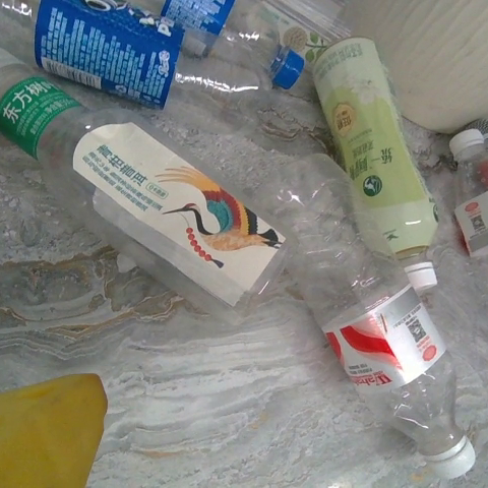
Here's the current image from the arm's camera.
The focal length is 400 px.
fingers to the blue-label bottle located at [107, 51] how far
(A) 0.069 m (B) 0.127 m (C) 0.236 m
C
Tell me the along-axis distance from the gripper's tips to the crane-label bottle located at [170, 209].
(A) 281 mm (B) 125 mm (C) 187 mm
B
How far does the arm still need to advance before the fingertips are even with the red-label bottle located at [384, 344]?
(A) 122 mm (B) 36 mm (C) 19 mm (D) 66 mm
A
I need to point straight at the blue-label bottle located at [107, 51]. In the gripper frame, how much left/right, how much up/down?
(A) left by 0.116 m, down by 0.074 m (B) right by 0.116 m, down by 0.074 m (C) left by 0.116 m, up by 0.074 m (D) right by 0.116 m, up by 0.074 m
C
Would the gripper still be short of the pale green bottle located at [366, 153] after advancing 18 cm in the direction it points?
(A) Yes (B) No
A
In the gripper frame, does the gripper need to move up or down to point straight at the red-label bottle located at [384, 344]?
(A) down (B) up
A
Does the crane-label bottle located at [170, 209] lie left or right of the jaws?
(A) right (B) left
B
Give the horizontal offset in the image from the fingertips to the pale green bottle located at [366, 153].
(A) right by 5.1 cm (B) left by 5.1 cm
A
